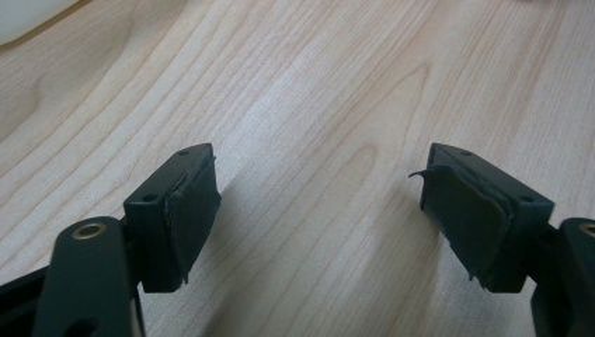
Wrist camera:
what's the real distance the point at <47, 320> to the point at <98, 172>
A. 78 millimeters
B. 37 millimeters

A

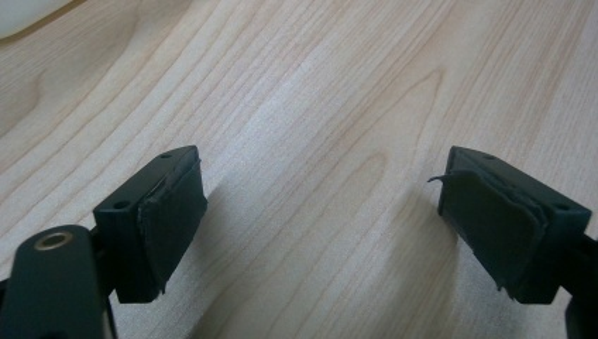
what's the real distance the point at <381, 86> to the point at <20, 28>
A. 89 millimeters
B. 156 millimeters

B

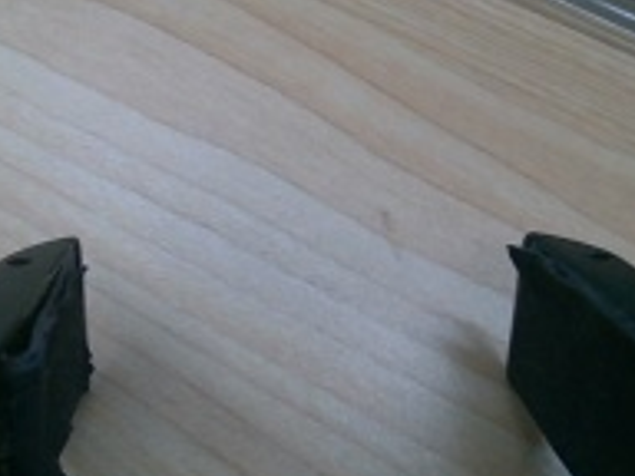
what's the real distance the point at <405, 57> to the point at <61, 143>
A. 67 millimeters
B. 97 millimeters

A

